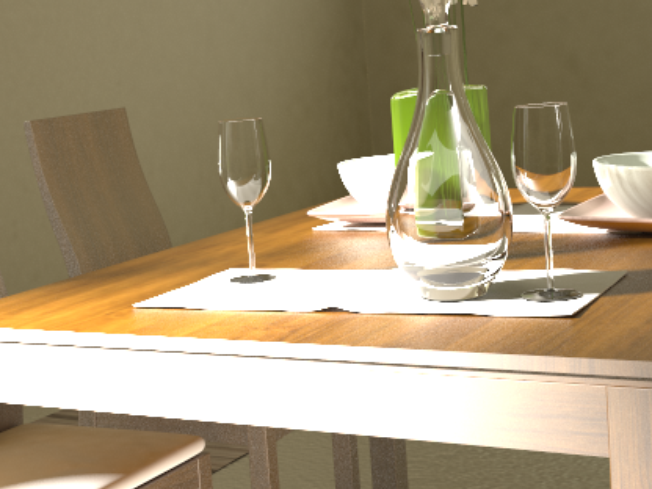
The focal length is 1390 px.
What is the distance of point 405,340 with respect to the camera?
156cm

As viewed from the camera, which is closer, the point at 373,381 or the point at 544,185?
the point at 373,381

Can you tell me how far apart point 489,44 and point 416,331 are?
6335 millimetres

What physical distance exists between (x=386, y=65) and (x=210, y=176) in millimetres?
1847

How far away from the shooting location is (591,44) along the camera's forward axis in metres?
7.52

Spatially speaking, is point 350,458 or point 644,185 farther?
point 350,458

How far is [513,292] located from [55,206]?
1.23m

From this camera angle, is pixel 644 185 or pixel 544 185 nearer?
pixel 544 185

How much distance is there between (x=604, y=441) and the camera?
1.44m

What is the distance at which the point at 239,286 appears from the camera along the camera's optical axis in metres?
1.96

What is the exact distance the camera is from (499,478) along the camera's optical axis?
3575 mm

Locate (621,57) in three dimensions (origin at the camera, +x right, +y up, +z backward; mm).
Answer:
(1530, 981, -7466)

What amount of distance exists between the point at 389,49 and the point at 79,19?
2740mm

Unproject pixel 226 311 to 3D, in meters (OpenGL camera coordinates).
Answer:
(-0.13, -0.09, -1.80)

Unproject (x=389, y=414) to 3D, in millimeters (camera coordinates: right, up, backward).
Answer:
(68, -186, -1548)

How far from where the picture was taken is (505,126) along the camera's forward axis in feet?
25.6

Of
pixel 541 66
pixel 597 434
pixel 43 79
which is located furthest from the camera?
pixel 541 66

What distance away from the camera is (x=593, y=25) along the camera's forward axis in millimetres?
7504

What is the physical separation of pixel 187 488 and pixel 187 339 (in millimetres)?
757

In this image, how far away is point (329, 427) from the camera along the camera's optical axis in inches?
62.4

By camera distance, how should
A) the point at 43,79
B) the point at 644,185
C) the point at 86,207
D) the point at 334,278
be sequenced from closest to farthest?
the point at 334,278
the point at 644,185
the point at 86,207
the point at 43,79

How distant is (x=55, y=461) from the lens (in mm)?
2231

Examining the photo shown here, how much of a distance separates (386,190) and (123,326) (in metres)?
0.81
